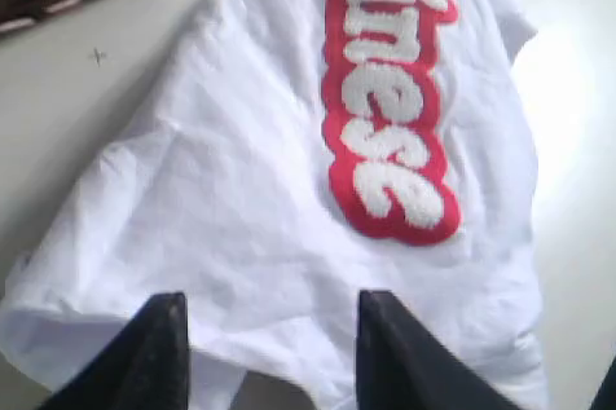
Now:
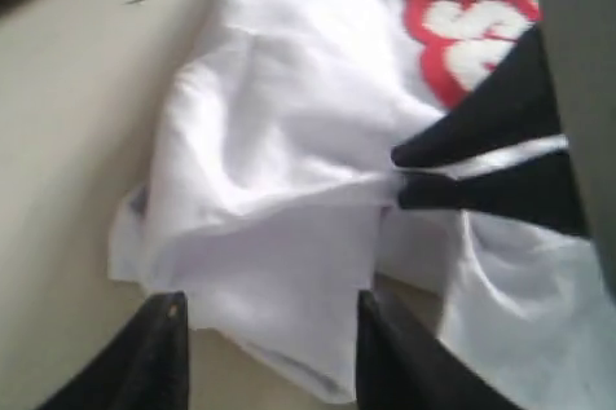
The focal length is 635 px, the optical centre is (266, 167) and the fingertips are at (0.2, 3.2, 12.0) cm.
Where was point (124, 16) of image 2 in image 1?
[85, 69]
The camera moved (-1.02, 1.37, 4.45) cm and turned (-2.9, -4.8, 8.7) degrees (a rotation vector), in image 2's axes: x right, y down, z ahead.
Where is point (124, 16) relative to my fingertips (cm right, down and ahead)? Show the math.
Same point in image 1: (85, 69)
Lens distortion: small
Corrected for the turn = (85, 69) rotated by (2.9, 4.8, -8.7) degrees = (125, 63)
Disparity in y = 63 - 16 = 47 px
Pixels from centre = 63 - 167 = -104 px
Depth = (focal length × move down - pixels from centre × move ahead) / disparity = (635 × 1.37 - (-104) × 4.45) / 47 = (869.95 - (-462.8)) / 47 = 1332.75 / 47 = 28.4 cm
Right of the camera = (x - centre x) × depth / focal length = (124 - 266) × 28.4 / 635 = -6.4 cm
Down from the camera = (y - centre y) × depth / focal length = (16 - 167) × 28.4 / 635 = -6.8 cm
From the fingertips = (right, down, depth) - fingertips = (-6.4, -6.8, 28.4) - (0.2, 3.2, 12.0) = (-6.6, -10.0, 16.4) cm
Between the fingers? no
